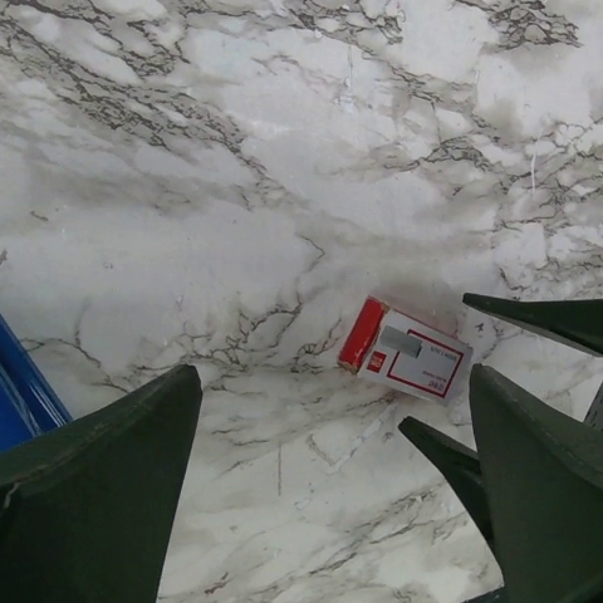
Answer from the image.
Ignoring left-right and up-down, how far ahead of the fingers along the tool axis is the box seen at (396, 352)? Roughly is fine. Reply in plain English.
Answer: 8 cm or so.
Gripper pointing at the box seen at (396, 352) with under 5 cm of offset from its axis?
Answer: No
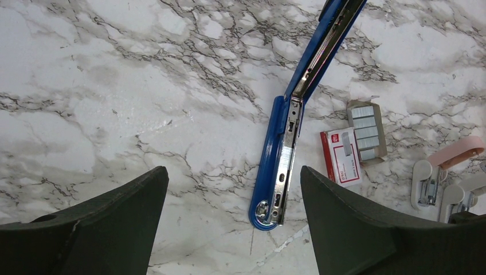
Ignoring left-right and up-down, how far ahead of the fingers along the tool axis is the blue stapler? Roughly is fine. Reply in plain English.
Answer: 14 cm or so.
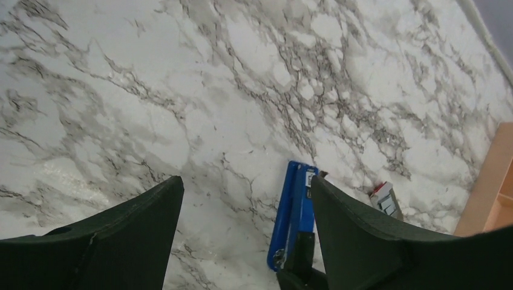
Ignoring left-right and up-down, how far ahead of the fingers along the tool axis is the blue stapler? Roughly is fine. Reply in plain English.
Answer: 6 cm or so.
